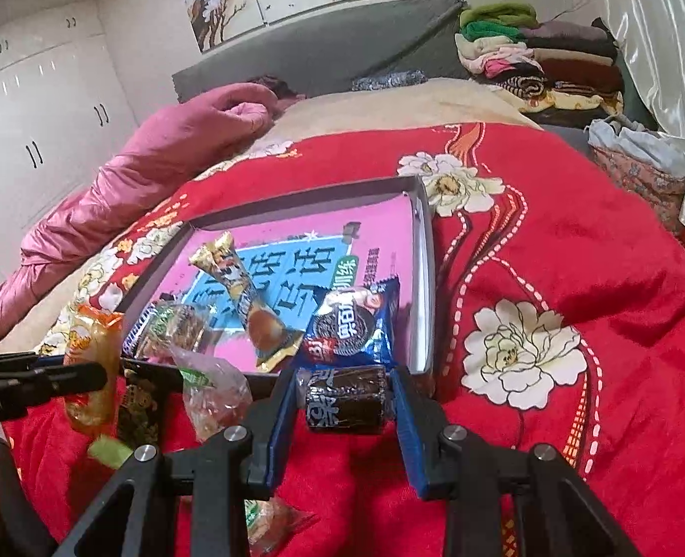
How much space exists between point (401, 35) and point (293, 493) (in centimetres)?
214.5

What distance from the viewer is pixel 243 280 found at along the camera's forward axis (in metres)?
0.204

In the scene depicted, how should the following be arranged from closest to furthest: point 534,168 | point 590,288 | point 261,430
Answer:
point 261,430
point 590,288
point 534,168

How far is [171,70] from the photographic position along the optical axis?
1.863m

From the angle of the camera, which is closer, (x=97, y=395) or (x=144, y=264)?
(x=97, y=395)

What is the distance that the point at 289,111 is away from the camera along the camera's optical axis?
4.548 feet

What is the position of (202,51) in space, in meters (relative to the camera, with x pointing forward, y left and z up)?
(1.777, 1.124, 1.850)

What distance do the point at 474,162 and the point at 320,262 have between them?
0.928 feet

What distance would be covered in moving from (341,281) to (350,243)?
0.050 m

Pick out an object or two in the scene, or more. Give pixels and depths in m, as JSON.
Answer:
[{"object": "small dark pack", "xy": [344, 397], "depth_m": 0.097}, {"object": "round cake pack", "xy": [270, 520], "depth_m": 0.108}, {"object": "dark gold-printed pack", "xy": [142, 405], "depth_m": 0.170}]

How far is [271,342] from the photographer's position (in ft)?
0.627

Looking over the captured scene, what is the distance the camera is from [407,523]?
10.2cm

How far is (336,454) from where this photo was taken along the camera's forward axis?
13.8cm

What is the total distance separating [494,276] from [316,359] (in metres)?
0.130

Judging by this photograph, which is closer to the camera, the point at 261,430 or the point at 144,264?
the point at 261,430

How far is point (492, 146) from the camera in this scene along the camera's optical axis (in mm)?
411

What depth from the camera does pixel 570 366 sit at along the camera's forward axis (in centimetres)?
13.3

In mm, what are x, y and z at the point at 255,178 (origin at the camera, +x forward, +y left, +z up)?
(516, 155, 181)
